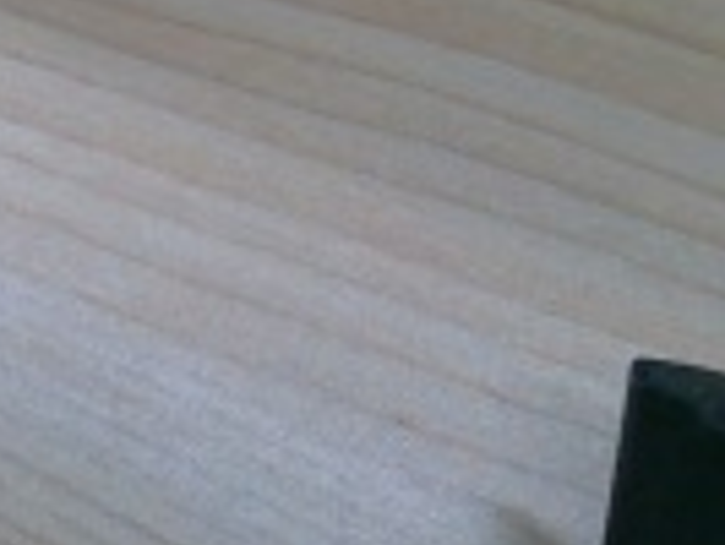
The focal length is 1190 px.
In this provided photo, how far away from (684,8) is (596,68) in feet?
0.06

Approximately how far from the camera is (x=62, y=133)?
144 mm

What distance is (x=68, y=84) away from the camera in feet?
0.49

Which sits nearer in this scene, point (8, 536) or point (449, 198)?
point (8, 536)

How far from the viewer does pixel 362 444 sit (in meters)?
0.13

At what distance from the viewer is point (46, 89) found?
0.482 ft

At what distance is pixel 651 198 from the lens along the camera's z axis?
0.16 m

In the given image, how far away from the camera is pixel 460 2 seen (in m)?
0.17

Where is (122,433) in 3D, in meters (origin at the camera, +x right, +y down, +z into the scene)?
(-0.026, 0.017, 0.125)

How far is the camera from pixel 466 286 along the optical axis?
0.474 ft

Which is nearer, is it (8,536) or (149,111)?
(8,536)

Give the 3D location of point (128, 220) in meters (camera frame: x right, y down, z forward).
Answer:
(-0.028, -0.006, 0.139)

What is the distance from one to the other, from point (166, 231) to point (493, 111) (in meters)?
0.05

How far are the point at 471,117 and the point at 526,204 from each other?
1.4cm

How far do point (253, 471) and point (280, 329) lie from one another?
0.02m

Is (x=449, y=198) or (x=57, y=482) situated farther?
(x=449, y=198)

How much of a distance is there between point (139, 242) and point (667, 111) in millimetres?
70

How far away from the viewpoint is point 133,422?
0.13 meters

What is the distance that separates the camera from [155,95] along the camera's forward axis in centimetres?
15.0

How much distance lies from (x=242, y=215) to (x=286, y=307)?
0.044 feet

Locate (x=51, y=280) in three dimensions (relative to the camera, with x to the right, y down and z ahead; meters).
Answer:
(-0.035, 0.001, 0.133)
